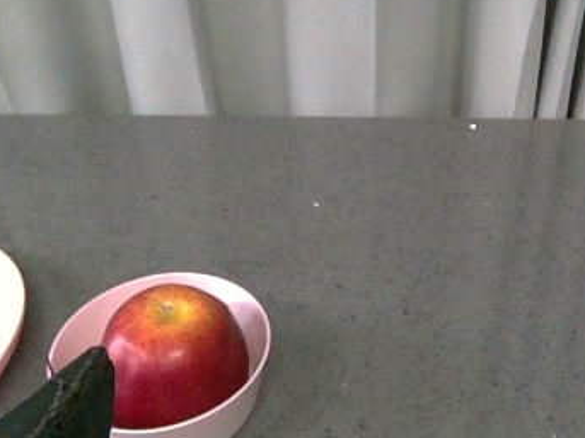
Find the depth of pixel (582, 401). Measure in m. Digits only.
0.383
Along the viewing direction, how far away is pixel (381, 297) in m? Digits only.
0.467
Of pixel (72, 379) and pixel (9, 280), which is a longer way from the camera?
pixel (9, 280)
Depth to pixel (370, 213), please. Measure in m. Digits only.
0.558
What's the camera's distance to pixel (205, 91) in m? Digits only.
0.717
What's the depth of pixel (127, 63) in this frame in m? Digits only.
0.707
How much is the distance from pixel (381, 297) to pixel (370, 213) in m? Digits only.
0.108
